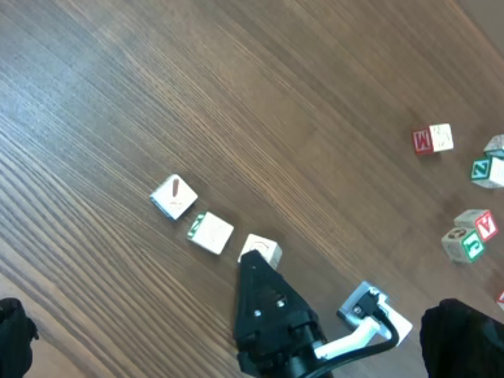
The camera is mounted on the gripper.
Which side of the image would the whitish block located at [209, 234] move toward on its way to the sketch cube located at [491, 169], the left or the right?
right
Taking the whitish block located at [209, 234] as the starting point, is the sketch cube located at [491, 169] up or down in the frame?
up
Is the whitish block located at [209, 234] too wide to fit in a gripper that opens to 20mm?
yes
